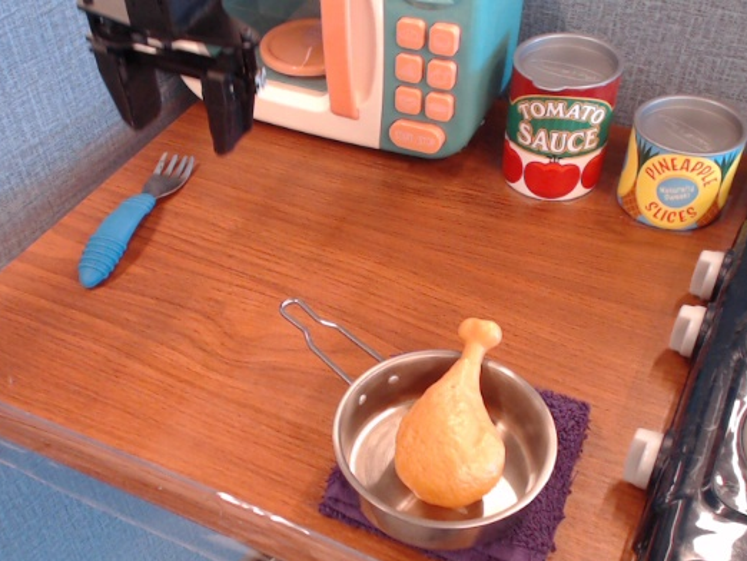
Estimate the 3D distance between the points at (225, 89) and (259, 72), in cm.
1.9
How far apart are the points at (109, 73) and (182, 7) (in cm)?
6.2
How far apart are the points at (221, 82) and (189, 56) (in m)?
0.031
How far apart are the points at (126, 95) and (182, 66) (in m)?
0.041
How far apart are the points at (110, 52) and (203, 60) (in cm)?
4.9
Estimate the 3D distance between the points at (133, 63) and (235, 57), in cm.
6.4
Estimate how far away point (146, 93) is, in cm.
47.0
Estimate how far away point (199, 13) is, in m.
0.422
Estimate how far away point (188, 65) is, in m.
0.430
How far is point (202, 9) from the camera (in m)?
0.423
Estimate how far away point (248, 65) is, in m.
0.416
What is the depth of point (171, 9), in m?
0.402
